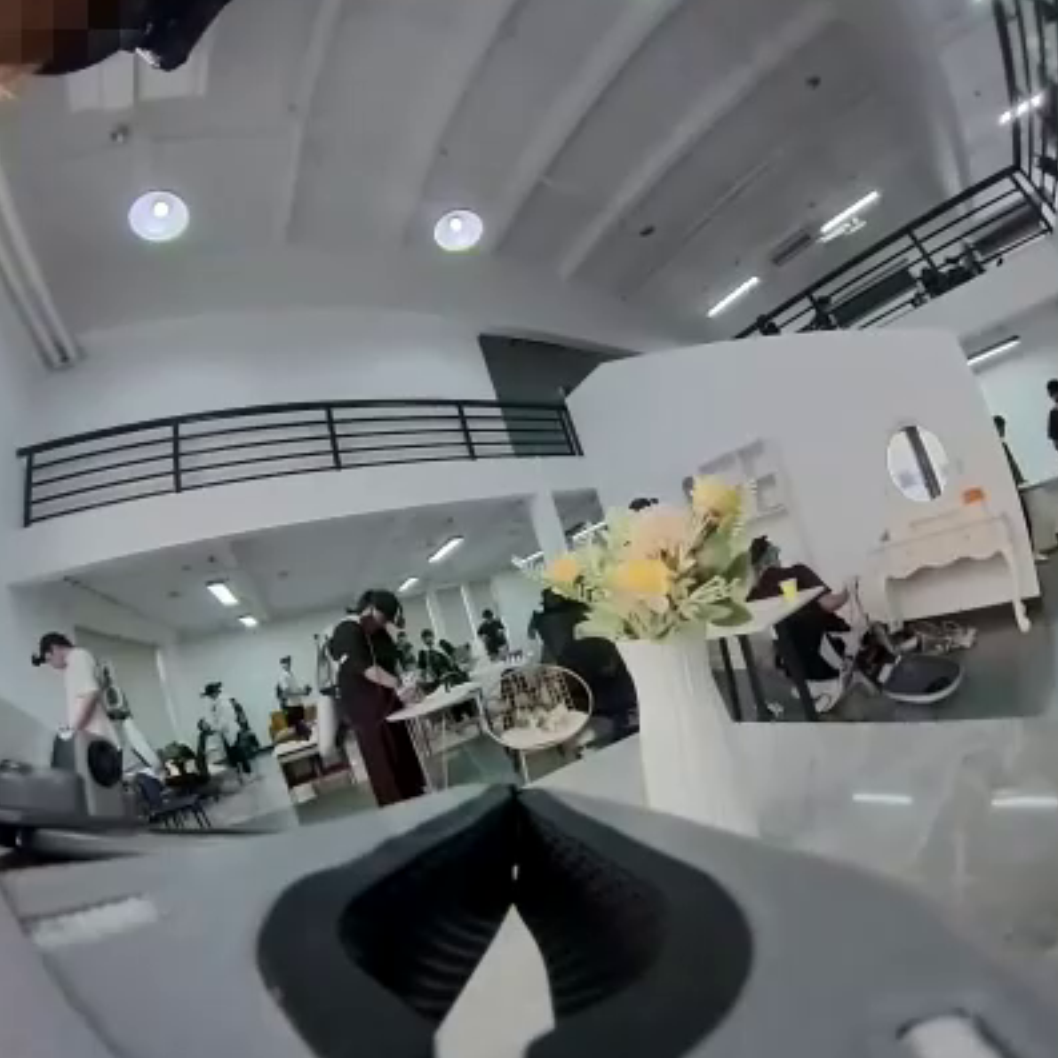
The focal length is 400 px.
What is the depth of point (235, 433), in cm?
327.4
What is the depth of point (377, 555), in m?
5.41
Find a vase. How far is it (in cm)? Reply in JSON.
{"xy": [694, 774], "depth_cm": 29.4}
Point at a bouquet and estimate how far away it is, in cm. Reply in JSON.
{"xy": [664, 571], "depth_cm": 28.6}
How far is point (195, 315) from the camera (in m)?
3.18
